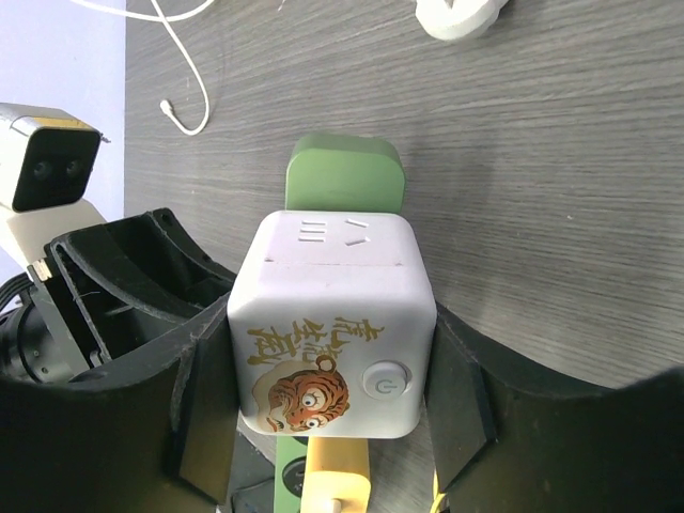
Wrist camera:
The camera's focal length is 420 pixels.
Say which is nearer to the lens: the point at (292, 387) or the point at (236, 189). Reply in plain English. When the point at (292, 387) and the point at (236, 189) are compared by distance to the camera, the closer is the point at (292, 387).
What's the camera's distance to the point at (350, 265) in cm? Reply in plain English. From where the picture was taken, the point at (350, 265) is about 12cm away.
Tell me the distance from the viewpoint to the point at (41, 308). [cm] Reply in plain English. The camera sees the point at (41, 308) at a depth of 18cm.
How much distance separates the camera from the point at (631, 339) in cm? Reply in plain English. The distance between the lens and the point at (631, 339) is 16cm.
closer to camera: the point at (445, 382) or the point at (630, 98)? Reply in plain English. Out of the point at (445, 382) and the point at (630, 98), closest to the camera is the point at (445, 382).
